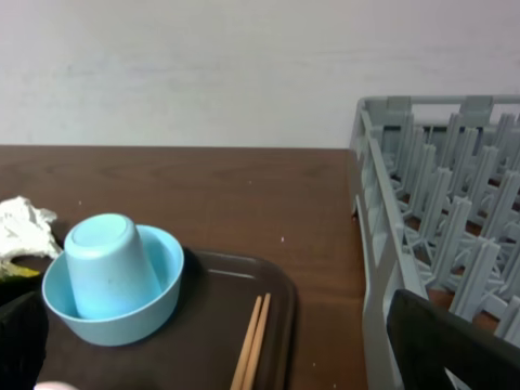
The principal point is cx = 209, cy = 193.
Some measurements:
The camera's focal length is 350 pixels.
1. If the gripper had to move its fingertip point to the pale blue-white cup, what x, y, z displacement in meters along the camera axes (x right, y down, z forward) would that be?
(-0.071, 0.033, 0.173)
